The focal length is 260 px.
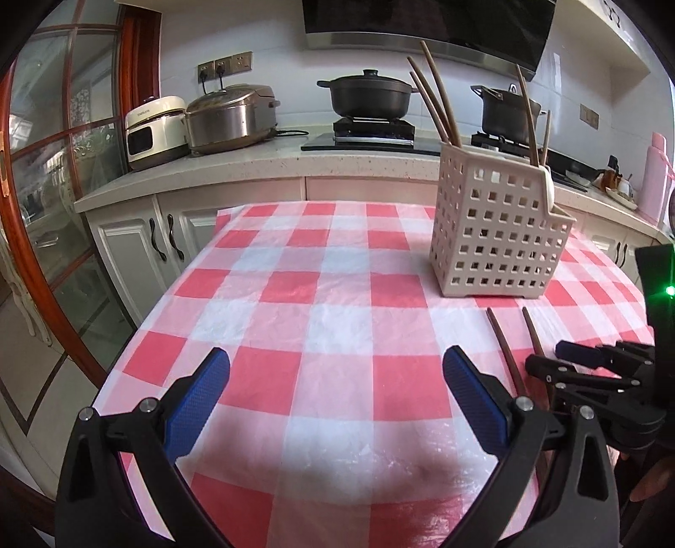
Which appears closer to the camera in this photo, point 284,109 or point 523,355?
point 523,355

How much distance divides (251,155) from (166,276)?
43.4 cm

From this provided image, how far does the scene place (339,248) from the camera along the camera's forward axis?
343 millimetres

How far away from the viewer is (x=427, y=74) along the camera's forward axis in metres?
0.74

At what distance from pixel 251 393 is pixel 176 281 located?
200mm

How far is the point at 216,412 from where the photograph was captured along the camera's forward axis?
0.508ft

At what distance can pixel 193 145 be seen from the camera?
613 millimetres

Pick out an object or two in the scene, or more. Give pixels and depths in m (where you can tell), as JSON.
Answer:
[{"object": "white counter", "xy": [253, 165], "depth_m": 0.446}, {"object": "cream appliance", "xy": [154, 124], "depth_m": 0.571}, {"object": "pink bottle", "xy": [656, 177]}, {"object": "rice cooker", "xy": [231, 116], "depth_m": 0.573}]

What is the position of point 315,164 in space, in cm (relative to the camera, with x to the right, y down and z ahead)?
(-3.8, -20.6, 44.1)

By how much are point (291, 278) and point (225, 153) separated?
51.4 centimetres

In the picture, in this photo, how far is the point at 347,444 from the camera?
0.457 ft

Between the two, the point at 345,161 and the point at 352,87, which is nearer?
the point at 345,161

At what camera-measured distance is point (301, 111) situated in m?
0.87

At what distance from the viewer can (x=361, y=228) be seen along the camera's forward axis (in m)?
0.39

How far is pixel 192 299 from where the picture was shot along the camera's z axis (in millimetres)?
258

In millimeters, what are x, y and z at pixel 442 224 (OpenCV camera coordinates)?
(110, -55, 251)

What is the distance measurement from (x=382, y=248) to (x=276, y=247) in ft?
0.47

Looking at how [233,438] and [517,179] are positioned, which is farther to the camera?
[517,179]
